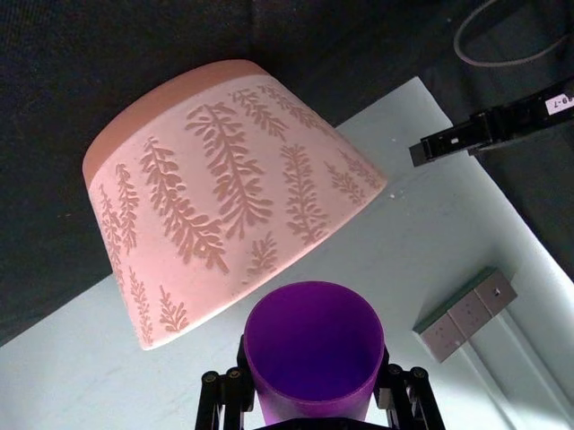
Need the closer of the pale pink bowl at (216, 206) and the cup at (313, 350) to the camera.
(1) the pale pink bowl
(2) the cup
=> (1) the pale pink bowl
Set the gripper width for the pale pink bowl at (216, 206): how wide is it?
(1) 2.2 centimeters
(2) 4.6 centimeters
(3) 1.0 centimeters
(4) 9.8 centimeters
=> (4) 9.8 centimeters
